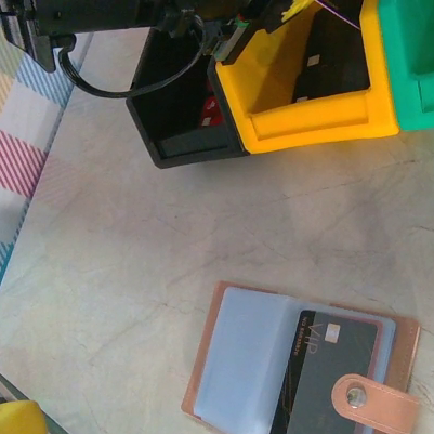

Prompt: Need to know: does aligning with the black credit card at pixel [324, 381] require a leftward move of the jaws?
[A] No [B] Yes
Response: A

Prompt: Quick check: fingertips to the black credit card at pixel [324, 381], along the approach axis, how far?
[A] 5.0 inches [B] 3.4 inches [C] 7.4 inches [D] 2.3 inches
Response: A

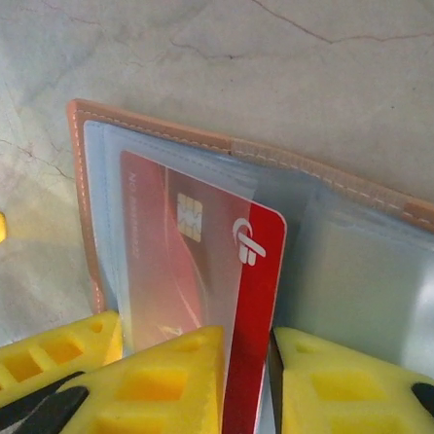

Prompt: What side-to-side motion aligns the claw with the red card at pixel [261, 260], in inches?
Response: right: 0.1 inches

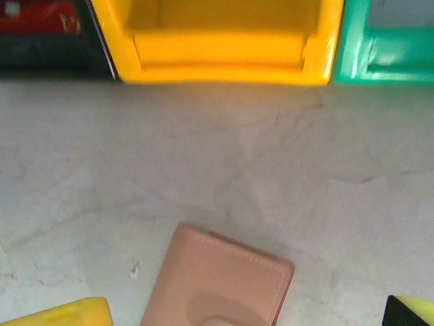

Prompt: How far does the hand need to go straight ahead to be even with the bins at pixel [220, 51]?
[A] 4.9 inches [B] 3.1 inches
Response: A

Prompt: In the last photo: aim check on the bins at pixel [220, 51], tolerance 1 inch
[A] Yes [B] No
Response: B

